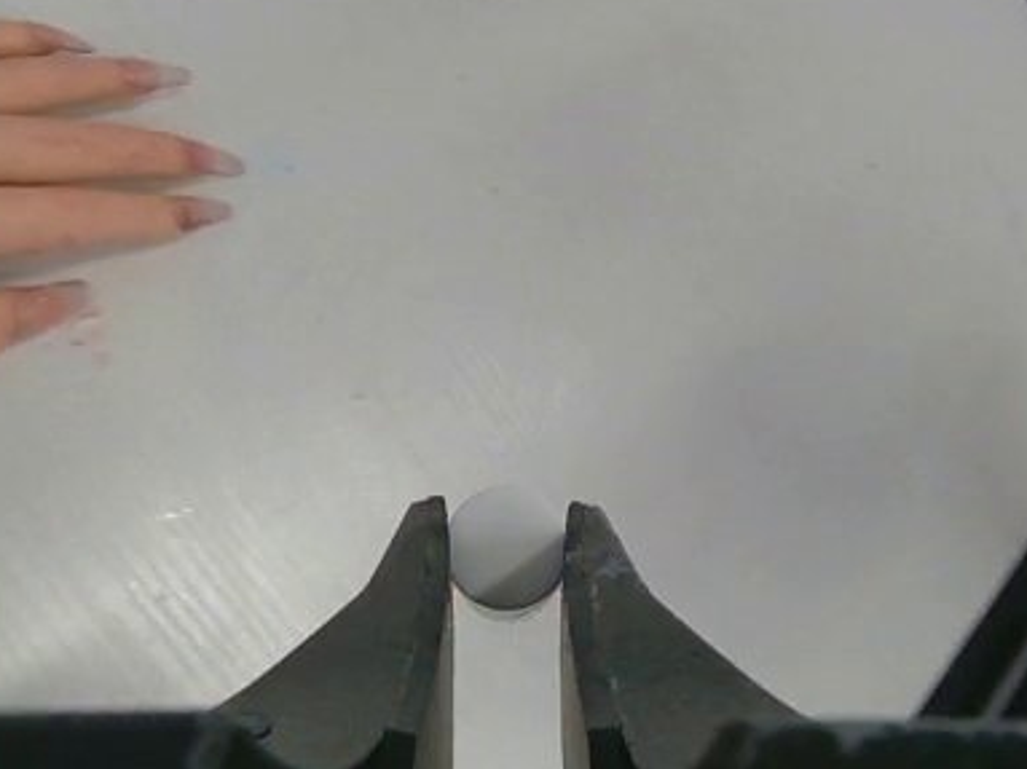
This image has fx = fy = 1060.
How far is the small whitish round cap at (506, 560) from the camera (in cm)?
13.5
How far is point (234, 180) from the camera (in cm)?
32.9
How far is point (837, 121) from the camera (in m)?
0.491
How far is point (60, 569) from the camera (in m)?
0.274
